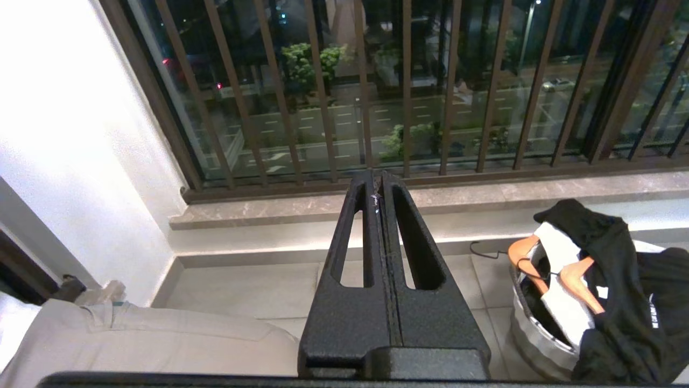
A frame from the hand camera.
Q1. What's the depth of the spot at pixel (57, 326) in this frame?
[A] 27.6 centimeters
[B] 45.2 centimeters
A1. [B] 45.2 centimeters

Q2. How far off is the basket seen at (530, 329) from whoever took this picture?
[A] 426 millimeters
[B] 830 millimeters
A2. [B] 830 millimeters

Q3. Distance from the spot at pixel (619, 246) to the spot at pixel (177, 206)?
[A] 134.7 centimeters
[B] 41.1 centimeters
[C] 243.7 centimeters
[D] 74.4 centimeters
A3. [A] 134.7 centimeters

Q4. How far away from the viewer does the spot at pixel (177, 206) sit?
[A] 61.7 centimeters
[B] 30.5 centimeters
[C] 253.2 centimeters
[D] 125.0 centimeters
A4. [D] 125.0 centimeters

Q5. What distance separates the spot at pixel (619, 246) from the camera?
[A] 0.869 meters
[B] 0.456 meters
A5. [A] 0.869 meters

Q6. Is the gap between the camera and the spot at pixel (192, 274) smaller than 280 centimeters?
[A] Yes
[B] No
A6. [A] Yes

